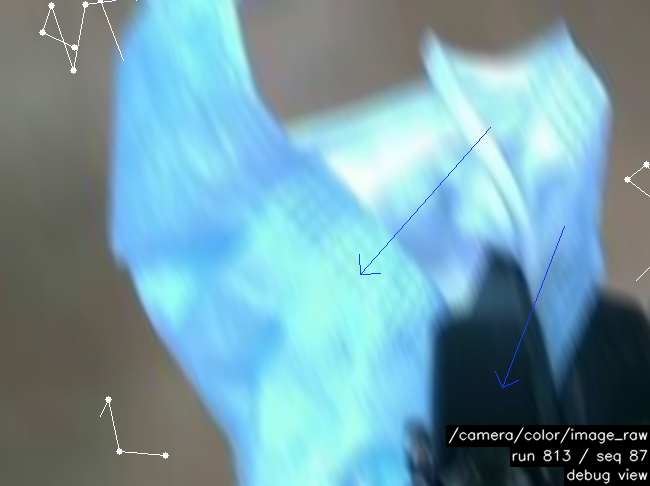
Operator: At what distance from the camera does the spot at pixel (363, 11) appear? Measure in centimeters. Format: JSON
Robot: {"value_cm": 68.1}
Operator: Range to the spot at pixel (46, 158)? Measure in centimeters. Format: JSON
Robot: {"value_cm": 59.3}
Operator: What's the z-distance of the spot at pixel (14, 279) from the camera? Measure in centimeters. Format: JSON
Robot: {"value_cm": 51.7}
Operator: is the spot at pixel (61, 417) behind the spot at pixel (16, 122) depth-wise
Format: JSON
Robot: {"value": false}
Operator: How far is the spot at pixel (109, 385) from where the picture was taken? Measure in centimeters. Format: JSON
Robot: {"value_cm": 45.2}
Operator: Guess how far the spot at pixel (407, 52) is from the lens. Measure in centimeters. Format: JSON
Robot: {"value_cm": 63.3}
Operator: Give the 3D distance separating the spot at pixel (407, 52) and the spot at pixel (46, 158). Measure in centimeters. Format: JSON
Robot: {"value_cm": 30.2}
